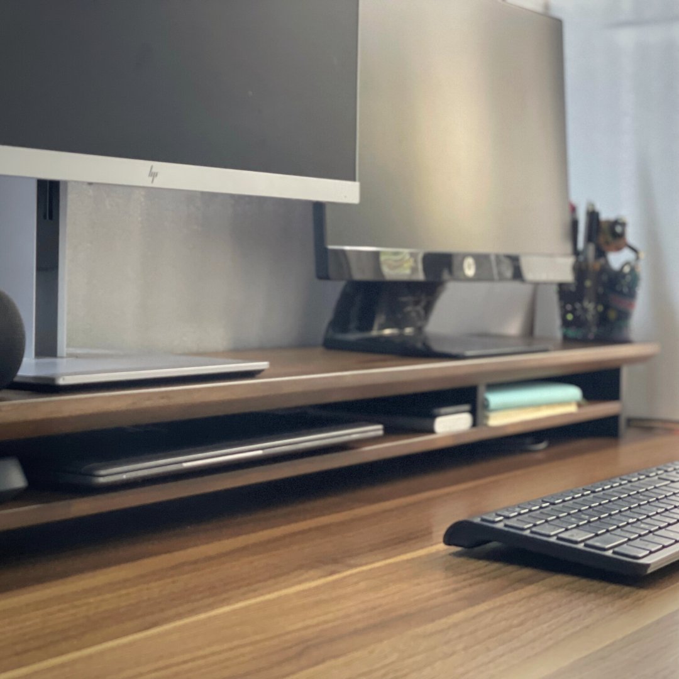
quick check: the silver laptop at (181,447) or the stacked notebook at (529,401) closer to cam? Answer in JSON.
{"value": "silver laptop"}
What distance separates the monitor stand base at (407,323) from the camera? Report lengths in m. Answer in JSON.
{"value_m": 1.61}
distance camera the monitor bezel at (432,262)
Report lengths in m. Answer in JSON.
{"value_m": 1.55}
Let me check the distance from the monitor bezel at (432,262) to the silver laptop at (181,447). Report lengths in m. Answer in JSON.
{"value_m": 0.47}
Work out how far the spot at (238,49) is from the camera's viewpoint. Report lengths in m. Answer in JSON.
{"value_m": 1.28}
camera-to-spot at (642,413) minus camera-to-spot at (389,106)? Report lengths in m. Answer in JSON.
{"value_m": 0.41}
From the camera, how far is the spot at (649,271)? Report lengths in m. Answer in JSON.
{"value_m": 1.93}
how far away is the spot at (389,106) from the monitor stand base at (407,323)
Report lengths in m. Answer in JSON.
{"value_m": 0.25}
